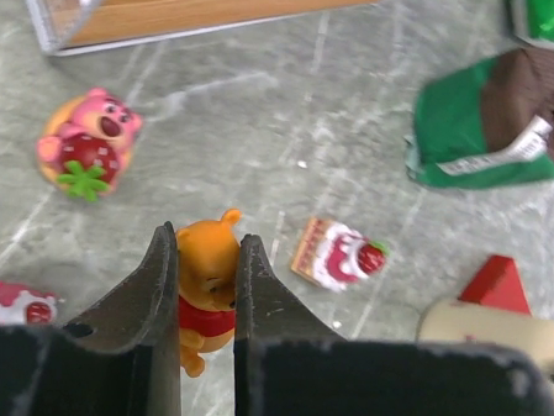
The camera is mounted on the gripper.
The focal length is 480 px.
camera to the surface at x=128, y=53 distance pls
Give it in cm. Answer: 30.5
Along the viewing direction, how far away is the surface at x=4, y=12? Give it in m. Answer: 0.258
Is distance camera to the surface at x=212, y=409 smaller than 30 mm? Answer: Nope
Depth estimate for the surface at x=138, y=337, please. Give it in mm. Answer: 71
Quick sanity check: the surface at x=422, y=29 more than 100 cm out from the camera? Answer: Nope
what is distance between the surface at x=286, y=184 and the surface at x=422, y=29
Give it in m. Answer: 0.236
